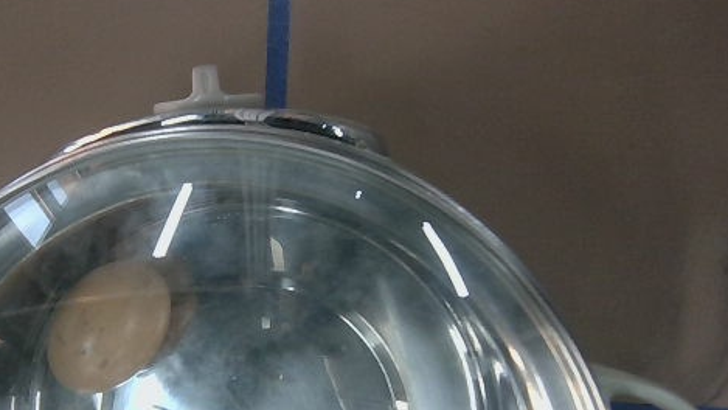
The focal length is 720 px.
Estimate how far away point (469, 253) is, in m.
0.208
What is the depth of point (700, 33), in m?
0.310
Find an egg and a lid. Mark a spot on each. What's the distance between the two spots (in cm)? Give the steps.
Egg: pixel (109, 325), depth ≈ 27.4 cm
Lid: pixel (221, 288), depth ≈ 29.4 cm
Gap across the image ≈ 4.4 cm
Depth gap = 29.4 - 27.4 = 2.0 cm
Distance = √(gap across the image² + depth gap²) = √(4.4² + 2.0²) = 4.8 cm
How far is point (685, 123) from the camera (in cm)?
31.5
